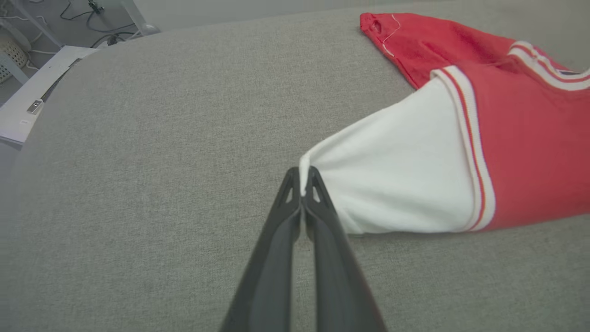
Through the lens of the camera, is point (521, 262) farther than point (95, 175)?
No

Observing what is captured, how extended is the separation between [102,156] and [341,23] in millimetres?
314

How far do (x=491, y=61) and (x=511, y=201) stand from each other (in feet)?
0.504

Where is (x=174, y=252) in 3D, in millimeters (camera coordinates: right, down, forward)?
(-91, 72, 170)

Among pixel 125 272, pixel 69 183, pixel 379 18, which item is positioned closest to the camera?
pixel 125 272

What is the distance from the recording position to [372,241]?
16.9cm

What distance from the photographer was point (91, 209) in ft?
0.619

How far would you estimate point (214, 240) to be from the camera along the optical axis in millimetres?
172

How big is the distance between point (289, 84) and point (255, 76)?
4.0cm

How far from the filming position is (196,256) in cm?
16.8

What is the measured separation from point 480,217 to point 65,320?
12.30 inches

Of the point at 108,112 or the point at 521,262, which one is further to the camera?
the point at 108,112

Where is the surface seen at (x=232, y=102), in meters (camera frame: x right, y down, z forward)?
(-0.063, -0.058, 0.231)

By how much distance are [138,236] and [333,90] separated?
21.8 cm

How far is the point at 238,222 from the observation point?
177 millimetres

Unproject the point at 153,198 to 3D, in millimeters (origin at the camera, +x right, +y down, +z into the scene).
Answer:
(-119, 34, 189)

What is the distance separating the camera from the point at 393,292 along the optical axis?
6.09 inches

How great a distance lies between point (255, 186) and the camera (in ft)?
0.619

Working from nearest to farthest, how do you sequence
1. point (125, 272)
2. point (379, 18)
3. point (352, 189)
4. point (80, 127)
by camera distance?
point (352, 189), point (125, 272), point (80, 127), point (379, 18)

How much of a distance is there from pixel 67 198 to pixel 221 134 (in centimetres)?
15.0

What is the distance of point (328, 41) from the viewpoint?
0.273 meters

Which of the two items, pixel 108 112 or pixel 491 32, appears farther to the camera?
pixel 491 32

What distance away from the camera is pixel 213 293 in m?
0.158
